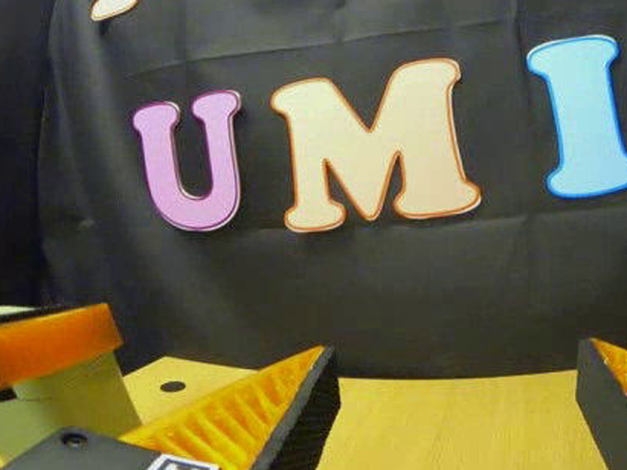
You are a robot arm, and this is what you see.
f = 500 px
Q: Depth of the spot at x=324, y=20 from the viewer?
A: Somewhere near 87.7 centimetres.
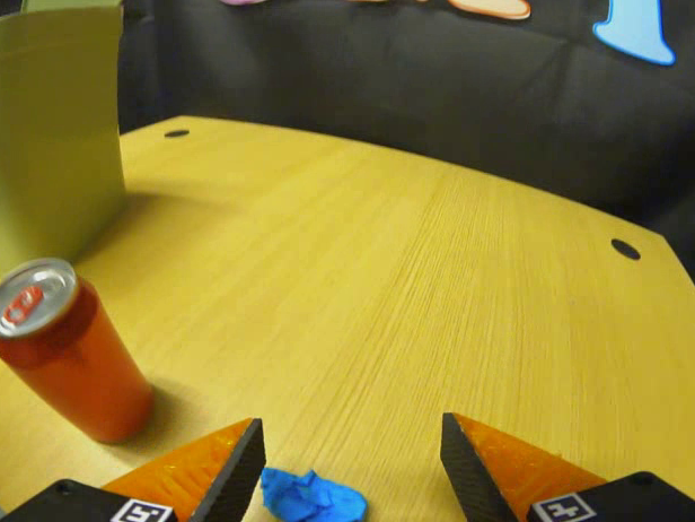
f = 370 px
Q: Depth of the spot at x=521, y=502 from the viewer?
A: Somewhere near 7.3 centimetres.
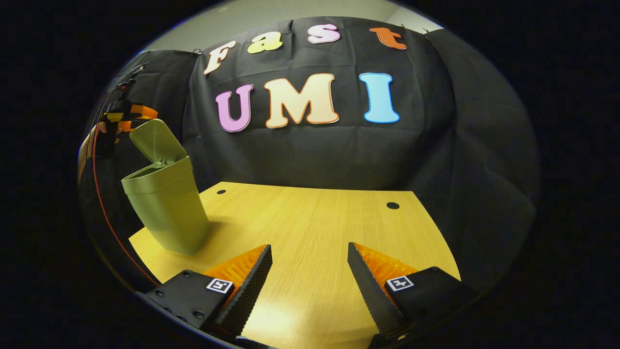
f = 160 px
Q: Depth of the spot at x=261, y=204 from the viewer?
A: Somewhere near 61.5 centimetres.
